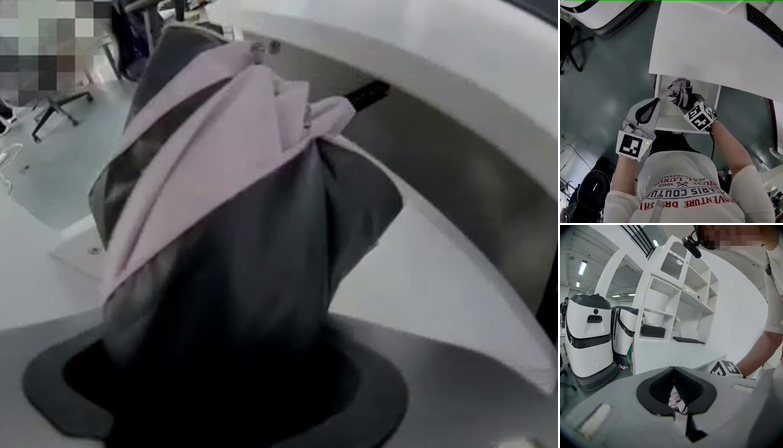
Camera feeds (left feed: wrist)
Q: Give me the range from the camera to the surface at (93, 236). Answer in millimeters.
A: 165 mm.
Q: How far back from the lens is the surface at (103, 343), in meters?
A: 0.058 m.
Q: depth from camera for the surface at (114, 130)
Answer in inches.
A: 44.1 in.
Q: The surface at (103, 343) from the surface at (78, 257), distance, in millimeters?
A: 164 mm.
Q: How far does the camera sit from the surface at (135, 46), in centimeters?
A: 75.4 cm.
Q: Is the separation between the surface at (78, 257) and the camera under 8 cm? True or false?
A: False.
